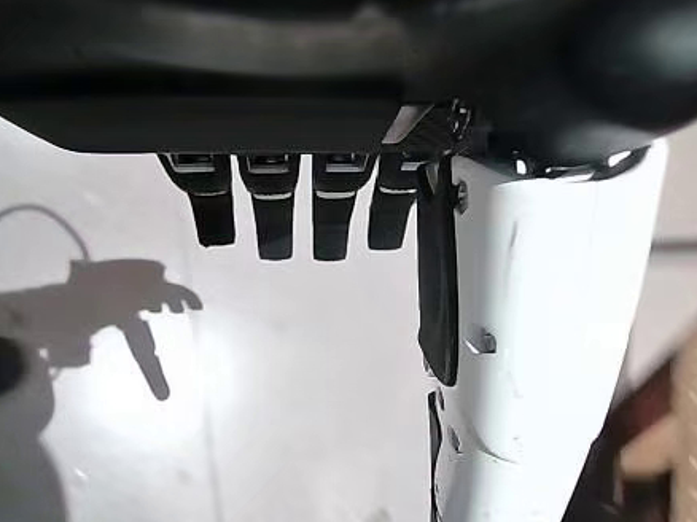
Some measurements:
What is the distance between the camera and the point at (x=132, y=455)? 62.2 centimetres.
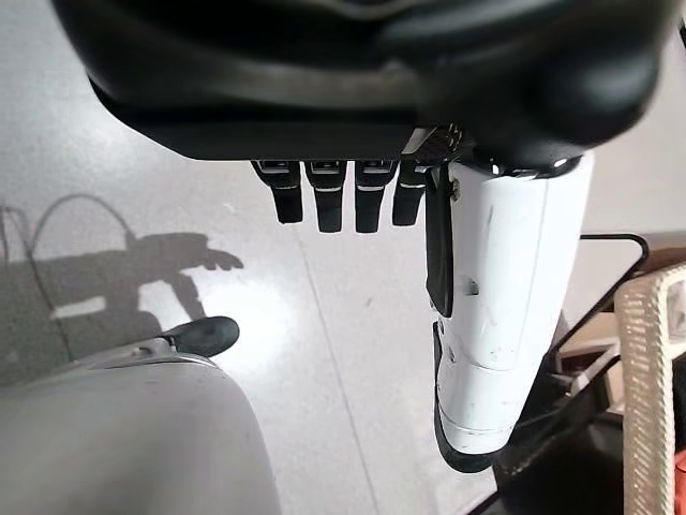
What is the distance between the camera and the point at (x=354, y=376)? 75.7 centimetres.
